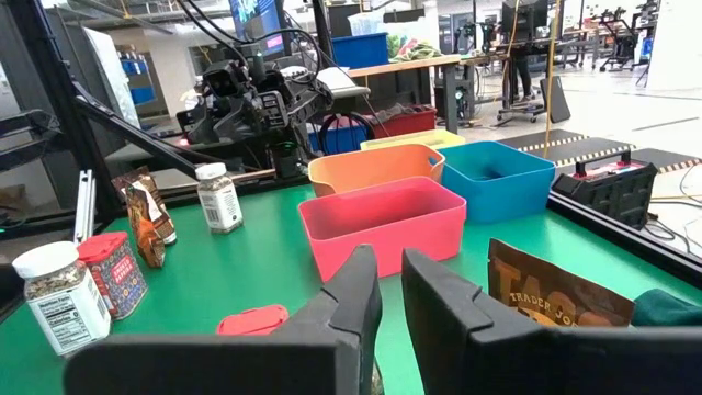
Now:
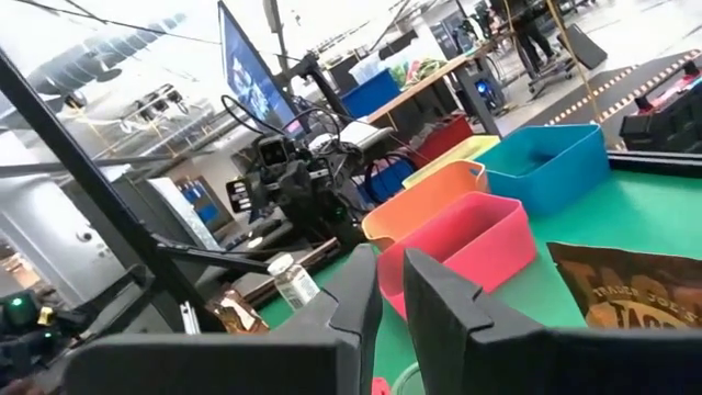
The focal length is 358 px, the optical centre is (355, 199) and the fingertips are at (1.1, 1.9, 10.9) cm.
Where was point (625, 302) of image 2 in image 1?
[533, 312]
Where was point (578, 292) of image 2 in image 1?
[496, 292]
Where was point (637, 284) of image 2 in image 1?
[553, 300]
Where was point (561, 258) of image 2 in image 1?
[497, 257]
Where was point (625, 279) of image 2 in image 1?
[544, 292]
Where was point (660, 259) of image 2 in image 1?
[587, 285]
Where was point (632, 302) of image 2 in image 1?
[539, 313]
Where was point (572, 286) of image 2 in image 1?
[492, 285]
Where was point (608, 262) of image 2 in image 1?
[538, 273]
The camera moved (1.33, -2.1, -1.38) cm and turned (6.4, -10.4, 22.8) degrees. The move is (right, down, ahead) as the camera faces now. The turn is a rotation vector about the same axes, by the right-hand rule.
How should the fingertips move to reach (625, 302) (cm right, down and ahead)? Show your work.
Same point in image 1: (533, 312)
Lens distortion: small
With the camera's turn undone = (533, 312) rotated by (-6.4, 10.4, -22.8) degrees = (675, 268)
Shift in x = 675 - 625 = 50 px
Pixels from centre = 675 - 355 = 320 px
Depth = (focal length * move right - pixels from centre * move ahead) / shift = (358 * 1.33 - 320 * (-1.38)) / 50 = (476.14 - (-441.6)) / 50 = 917.74 / 50 = 18.4 cm
Right of the camera: about 14.1 cm
Down from the camera: about 5.4 cm
From the fingertips = (right, down, depth) - fingertips = (14.1, 5.4, 18.4) - (1.1, 1.9, 10.9) = (13.0, 3.5, 7.5) cm
Would the fingertips close on that exact spot? no
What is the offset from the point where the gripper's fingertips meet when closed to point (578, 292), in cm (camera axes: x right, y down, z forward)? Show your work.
Same point in image 1: (496, 292)
Lens distortion: small
With the camera's turn undone = (496, 292) rotated by (-6.4, 10.4, -22.8) degrees = (620, 262)
Shift in x = 620 - 578 = 42 px
Pixels from centre = 620 - 355 = 265 px
Depth = (focal length * move right - pixels from centre * move ahead) / shift = (358 * 1.33 - 265 * (-1.38)) / 42 = (476.14 - (-365.7)) / 42 = 841.84 / 42 = 20.0 cm
Right of the camera: about 12.6 cm
Down from the camera: about 5.3 cm
From the fingertips = (right, down, depth) - fingertips = (12.6, 5.3, 20.0) - (1.1, 1.9, 10.9) = (11.5, 3.4, 9.1) cm
Would the fingertips close on that exact spot? no
